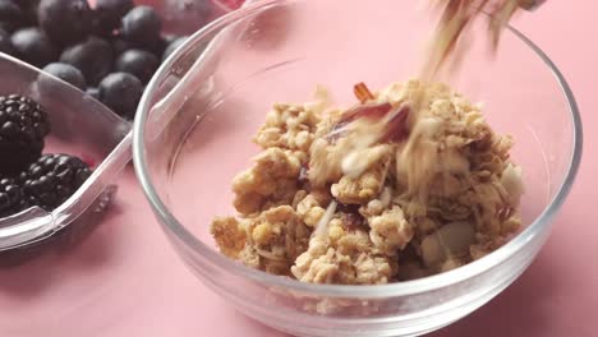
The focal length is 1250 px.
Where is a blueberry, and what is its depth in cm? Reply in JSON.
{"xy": [90, 59], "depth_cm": 42.6}
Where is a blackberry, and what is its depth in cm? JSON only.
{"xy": [53, 179], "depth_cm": 37.4}
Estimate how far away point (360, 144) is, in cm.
33.7
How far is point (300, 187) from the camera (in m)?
0.34
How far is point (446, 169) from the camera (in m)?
0.33
